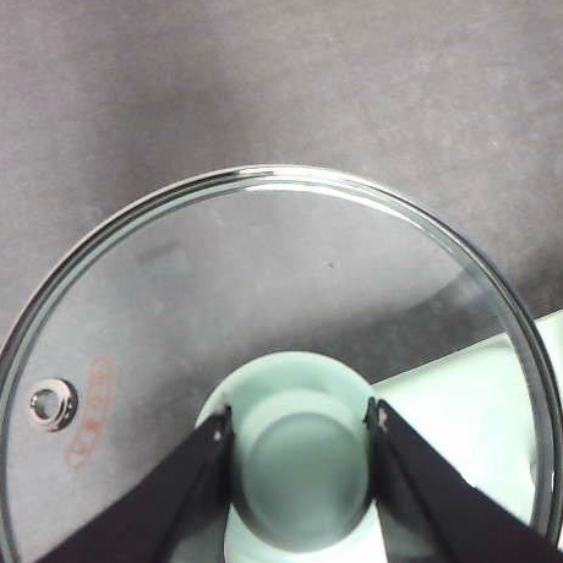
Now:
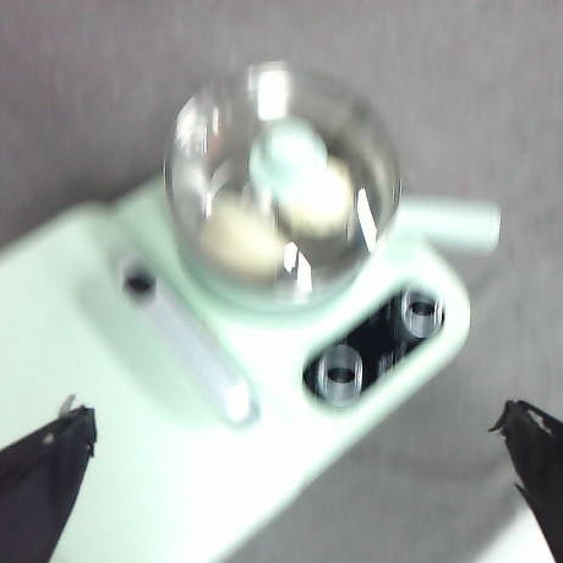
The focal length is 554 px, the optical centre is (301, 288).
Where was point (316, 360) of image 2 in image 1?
out of view
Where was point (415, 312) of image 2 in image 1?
out of view
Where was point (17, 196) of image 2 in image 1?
[350, 256]
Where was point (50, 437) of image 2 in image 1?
on the gripper
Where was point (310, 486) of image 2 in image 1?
out of view
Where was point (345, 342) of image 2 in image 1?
out of view
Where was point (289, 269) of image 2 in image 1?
out of view
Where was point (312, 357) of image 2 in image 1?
out of view
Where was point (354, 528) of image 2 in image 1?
out of view
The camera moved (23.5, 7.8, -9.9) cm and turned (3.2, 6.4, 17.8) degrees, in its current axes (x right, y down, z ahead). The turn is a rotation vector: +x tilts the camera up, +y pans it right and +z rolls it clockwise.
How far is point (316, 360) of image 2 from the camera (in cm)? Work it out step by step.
In image 1: out of view, so can't triangulate
Depth ≈ 41.7 cm
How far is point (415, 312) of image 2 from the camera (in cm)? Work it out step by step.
In image 1: out of view, so can't triangulate
Depth ≈ 42.9 cm
